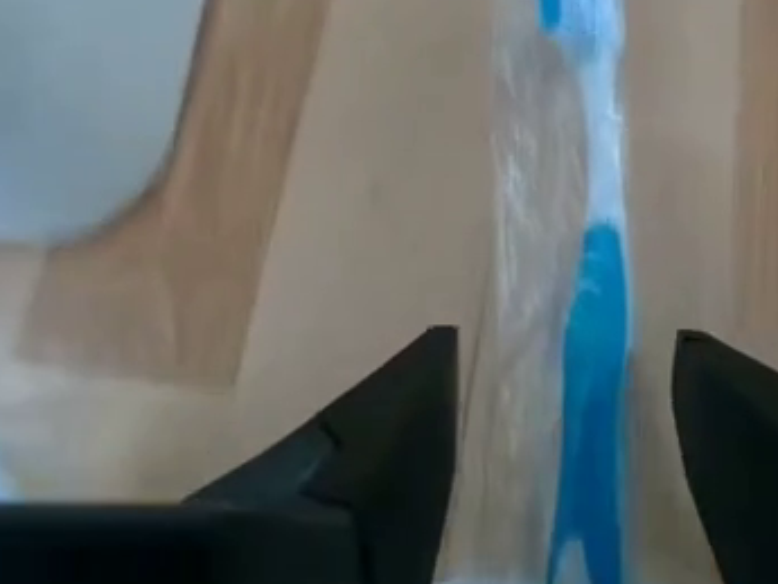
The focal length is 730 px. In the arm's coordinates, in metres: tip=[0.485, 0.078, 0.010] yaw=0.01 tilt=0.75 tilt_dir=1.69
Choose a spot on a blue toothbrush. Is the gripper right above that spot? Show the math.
Blue toothbrush: at (589, 388)
Going straight down, the gripper lands at: (570, 380)
Gap right in the picture ~ 0.003 m
Gap up in the picture ~ -0.001 m
Picture right, in the arm's axes = (cos(yaw), sin(yaw)) = (cos(0.01), sin(0.01)) = (1.000, 0.010)
Picture up, in the arm's axes = (-sin(yaw), cos(yaw)) = (-0.010, 1.000)
Move = gap right * picture right + gap up * picture up = 0.003 * (1.000, 0.010) + (-0.001) * (-0.010, 1.000) = (0.003, -0.001) m
Target = tip + move = (0.485, 0.078) + (0.003, -0.001) = (0.488, 0.077) m
Length of the move = sqrt(0.003**2 + (-0.001)**2) = 0.003 m
Lined up (within 0.02 m)? 0.003 < 0.02, so yes
